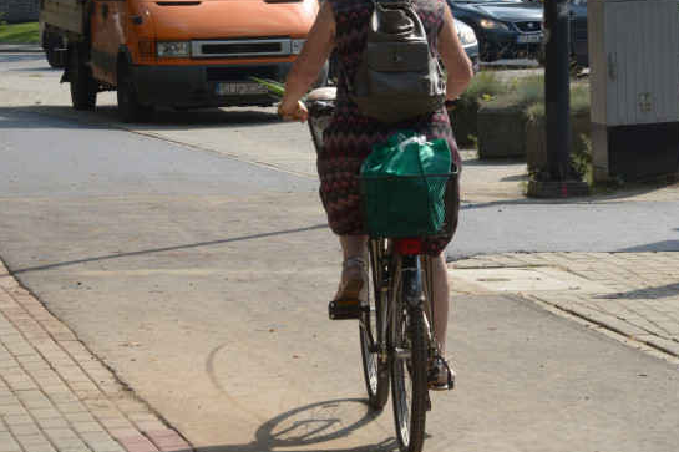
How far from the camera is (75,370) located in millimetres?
6637

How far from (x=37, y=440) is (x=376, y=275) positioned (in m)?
1.22

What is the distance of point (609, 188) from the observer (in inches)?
487

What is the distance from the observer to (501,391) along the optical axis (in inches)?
249

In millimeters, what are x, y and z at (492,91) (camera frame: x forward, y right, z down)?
(15705, 1382, -1214)

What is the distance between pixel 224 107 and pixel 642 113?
9287 millimetres

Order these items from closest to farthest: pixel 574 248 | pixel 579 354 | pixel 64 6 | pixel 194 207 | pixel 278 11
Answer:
pixel 579 354 < pixel 574 248 < pixel 194 207 < pixel 278 11 < pixel 64 6

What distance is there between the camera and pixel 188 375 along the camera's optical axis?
6.62m

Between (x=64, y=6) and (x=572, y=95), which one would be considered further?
(x=64, y=6)

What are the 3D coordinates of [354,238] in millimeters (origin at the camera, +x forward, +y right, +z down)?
(5845, 50, 42)

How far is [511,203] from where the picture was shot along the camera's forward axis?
1167cm

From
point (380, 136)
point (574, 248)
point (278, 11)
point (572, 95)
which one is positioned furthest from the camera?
point (278, 11)

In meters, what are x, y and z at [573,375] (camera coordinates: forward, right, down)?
(6.55, 0.87, 0.56)

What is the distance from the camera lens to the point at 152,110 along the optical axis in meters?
19.5

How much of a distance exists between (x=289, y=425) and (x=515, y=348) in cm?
145

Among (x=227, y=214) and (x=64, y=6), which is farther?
(x=64, y=6)

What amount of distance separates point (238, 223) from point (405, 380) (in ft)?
17.3

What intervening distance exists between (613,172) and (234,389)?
6.44 m

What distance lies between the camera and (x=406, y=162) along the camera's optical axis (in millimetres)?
5300

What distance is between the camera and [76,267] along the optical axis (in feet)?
29.7

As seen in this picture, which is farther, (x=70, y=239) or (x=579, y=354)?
(x=70, y=239)

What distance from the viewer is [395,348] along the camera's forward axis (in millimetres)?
5337

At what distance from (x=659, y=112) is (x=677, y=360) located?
5.83 metres
